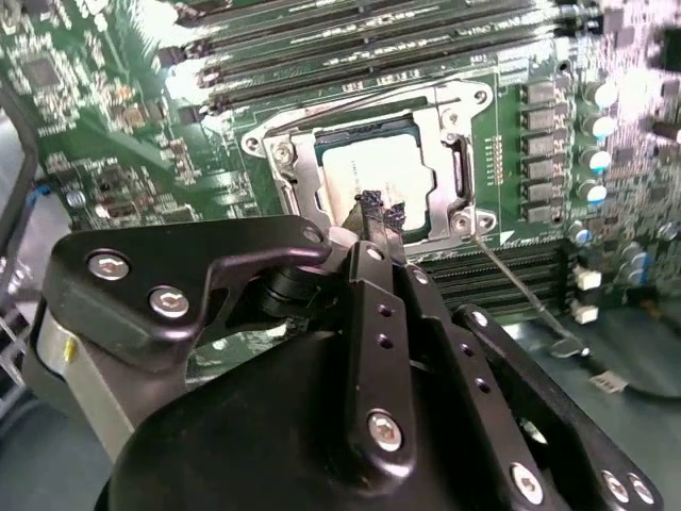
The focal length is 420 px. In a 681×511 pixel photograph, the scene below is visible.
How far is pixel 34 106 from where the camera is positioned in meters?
0.172

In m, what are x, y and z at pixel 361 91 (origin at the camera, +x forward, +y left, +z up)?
(0.164, -0.009, 0.063)

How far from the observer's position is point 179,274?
0.077 m

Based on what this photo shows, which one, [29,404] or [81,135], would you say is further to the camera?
[29,404]

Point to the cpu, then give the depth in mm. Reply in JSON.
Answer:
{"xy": [393, 169], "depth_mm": 173}

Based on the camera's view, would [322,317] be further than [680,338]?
No

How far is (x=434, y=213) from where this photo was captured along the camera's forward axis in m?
0.183

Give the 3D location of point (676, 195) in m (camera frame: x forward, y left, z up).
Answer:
(0.184, -0.149, 0.026)

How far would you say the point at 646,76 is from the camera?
161 millimetres

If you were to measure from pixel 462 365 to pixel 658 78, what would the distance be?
0.501 feet

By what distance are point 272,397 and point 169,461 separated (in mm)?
19

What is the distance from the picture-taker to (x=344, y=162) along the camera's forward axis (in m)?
0.172

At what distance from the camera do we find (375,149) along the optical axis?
169mm

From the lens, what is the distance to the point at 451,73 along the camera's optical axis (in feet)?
0.528

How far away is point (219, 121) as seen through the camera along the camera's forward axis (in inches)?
6.83

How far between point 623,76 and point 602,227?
0.065 m

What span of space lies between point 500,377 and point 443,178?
9.4 centimetres

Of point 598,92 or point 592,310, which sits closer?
point 598,92
